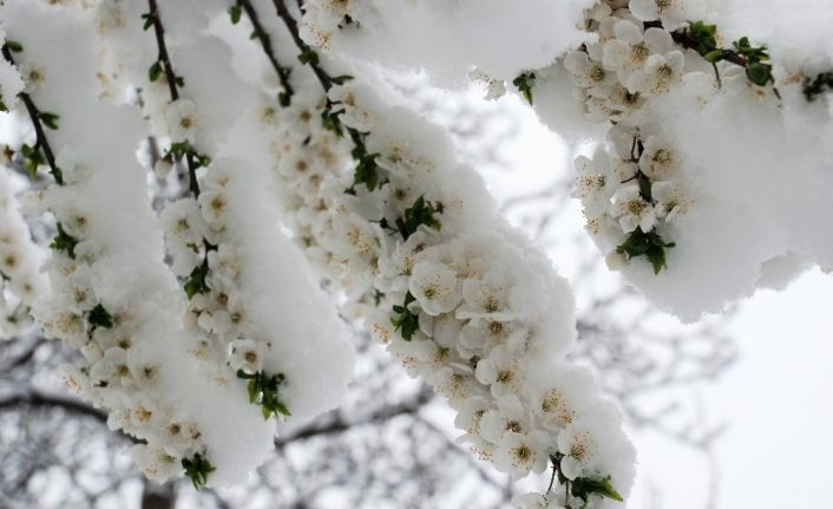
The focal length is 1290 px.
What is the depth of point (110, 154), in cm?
70.0
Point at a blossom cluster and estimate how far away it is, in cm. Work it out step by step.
Location: (446, 286)
Opposite edges: (297, 98), (612, 495)
Span in pixels = √((612 − 297)² + (495 − 98)²) = 507 px
True span ≈ 22.9 cm
Depth = focal length × true span / span in pixels = 1290 × 22.9 / 507 = 58.3 cm
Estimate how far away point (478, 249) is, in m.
0.590
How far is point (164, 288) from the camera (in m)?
0.673
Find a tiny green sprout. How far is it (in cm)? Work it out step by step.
Location: (647, 247)
Opposite edges: (624, 241), (664, 254)
Span in pixels = √((664 − 624)² + (254 − 241)²) = 42 px
True span ≈ 1.7 cm
Depth = focal length × true span / span in pixels = 1290 × 1.7 / 42 = 52.2 cm
